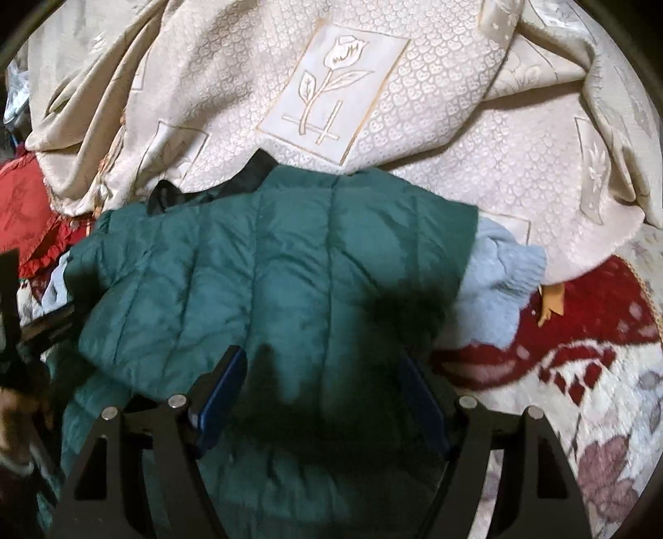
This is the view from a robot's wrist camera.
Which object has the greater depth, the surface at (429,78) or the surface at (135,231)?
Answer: The surface at (135,231).
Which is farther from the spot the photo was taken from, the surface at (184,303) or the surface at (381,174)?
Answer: The surface at (381,174).
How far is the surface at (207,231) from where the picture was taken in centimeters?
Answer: 17.2 cm.
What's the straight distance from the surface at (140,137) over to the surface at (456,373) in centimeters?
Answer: 47.2 cm.
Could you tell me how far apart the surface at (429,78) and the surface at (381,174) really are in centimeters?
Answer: 11.9 cm.
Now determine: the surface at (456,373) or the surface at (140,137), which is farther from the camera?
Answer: The surface at (140,137).
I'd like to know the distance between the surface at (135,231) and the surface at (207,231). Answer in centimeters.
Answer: 10.4 cm.
